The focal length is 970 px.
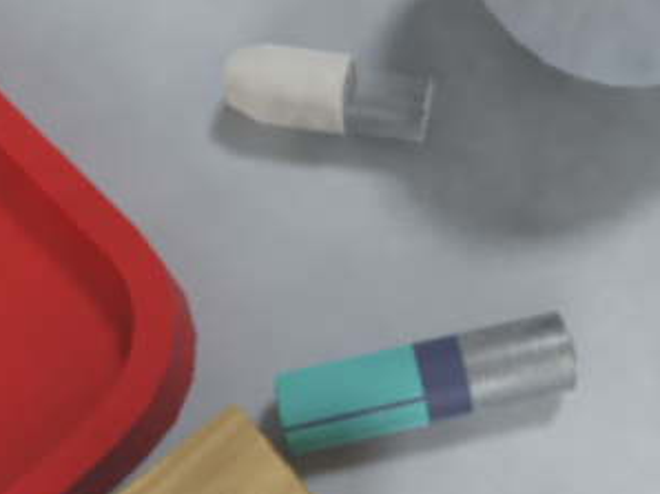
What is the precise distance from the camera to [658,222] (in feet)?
0.59

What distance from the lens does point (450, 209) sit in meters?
0.19

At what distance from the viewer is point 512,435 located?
0.17 metres

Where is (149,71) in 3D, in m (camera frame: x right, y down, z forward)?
(-0.035, -0.035, 0.206)

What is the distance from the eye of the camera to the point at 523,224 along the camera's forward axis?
18.3 cm

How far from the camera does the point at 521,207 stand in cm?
18.4

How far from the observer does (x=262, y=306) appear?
18.3 centimetres

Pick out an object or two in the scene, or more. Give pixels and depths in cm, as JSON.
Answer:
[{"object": "plug", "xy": [328, 91], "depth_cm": 18.3}, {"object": "battery", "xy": [426, 382], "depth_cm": 15.8}]

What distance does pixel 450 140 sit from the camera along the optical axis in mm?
192

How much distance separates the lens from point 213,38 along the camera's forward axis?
0.21 metres
